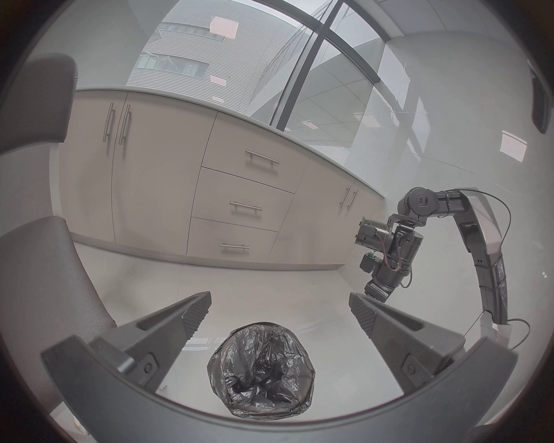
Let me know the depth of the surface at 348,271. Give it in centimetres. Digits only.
123.0
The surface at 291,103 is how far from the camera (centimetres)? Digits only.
89.7
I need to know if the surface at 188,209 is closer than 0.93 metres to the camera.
Yep
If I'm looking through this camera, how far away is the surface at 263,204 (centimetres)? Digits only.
71.1
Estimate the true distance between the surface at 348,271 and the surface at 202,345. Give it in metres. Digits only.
1.228
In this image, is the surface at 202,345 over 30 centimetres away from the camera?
Yep
